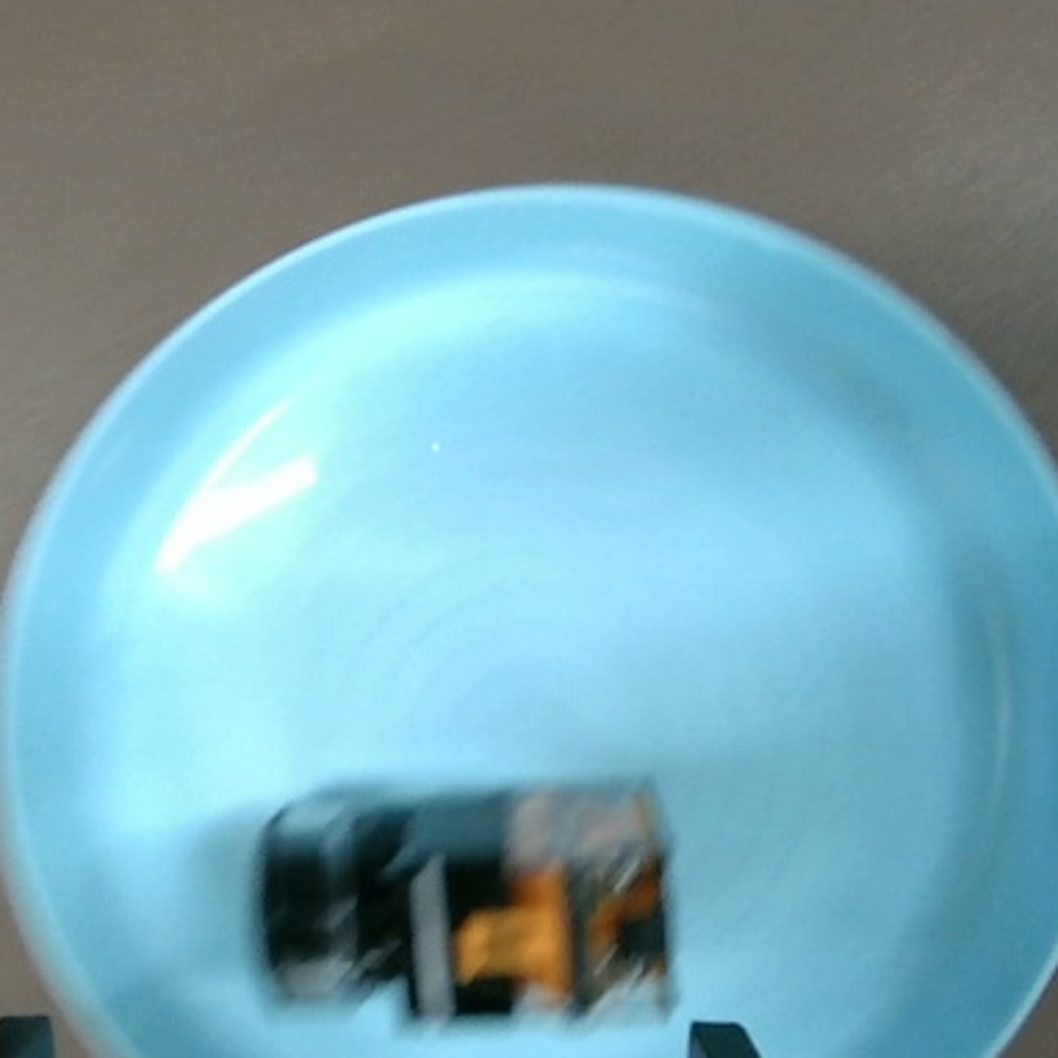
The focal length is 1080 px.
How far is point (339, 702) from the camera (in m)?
0.193
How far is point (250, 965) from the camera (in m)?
0.203
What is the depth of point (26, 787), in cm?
18.7
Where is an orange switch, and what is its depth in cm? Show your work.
Pixel: (474, 901)
Edges: (255, 913), (667, 897)
Apparent span = √((667 − 255)² + (913 − 897)²) = 412 px
Physical span ≈ 6.6 cm
Distance = focal length × physical span / apparent span = 1080 × 6.6 / 412 = 17.3 cm
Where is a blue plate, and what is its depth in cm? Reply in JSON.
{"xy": [652, 438], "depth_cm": 18.1}
